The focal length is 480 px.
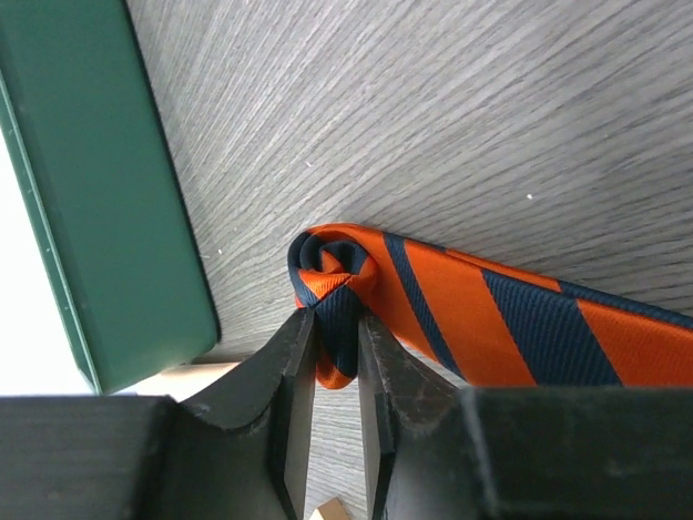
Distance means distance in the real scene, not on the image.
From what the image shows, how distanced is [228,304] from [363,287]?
0.178m

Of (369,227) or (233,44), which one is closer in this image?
(369,227)

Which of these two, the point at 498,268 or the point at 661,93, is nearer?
the point at 661,93

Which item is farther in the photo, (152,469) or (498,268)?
(498,268)

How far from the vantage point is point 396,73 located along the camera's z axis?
0.455 feet

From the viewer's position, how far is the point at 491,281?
0.123 meters

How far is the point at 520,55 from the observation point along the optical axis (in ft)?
0.351

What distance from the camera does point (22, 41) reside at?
0.272 metres

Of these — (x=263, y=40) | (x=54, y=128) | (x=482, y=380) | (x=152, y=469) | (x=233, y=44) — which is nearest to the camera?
(x=152, y=469)

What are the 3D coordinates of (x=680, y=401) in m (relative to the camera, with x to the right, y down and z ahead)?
(0.024, 0.010, 0.034)

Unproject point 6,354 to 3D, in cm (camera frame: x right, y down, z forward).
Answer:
(-38.2, 10.6, 52.9)

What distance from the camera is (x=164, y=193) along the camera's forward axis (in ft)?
1.042

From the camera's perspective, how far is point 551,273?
0.376 feet

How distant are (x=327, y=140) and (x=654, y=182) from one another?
4.29 inches

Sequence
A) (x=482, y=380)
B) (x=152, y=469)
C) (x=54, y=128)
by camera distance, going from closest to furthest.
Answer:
(x=152, y=469) → (x=482, y=380) → (x=54, y=128)

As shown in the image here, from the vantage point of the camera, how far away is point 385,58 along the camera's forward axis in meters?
0.140

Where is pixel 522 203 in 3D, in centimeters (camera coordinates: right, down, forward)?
(4.3, -1.4, 11.6)

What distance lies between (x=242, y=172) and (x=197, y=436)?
0.210m

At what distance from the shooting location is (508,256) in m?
0.124

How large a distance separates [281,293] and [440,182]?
0.126 meters

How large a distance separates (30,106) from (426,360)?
0.264 metres

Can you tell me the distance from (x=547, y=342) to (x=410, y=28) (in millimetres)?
89

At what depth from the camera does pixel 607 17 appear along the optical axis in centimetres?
9.1
